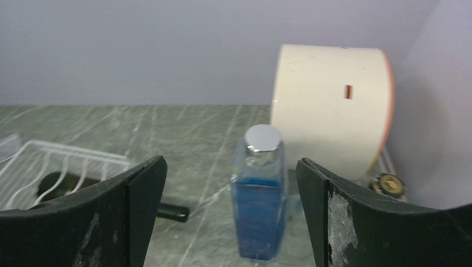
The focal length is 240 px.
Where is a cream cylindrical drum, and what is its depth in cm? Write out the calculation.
Location: (333, 101)
Endpoints: (271, 107), (392, 116)
Size in the image = √((392 - 271)² + (116 - 107)²) = 121 px
Actual size ≈ 17.1 cm
Distance from the camera = focal length × actual size / size in the image = 240 × 17.1 / 121 = 33.9 cm
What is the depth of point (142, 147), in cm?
60.3
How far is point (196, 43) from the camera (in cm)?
54.6
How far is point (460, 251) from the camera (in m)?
0.043
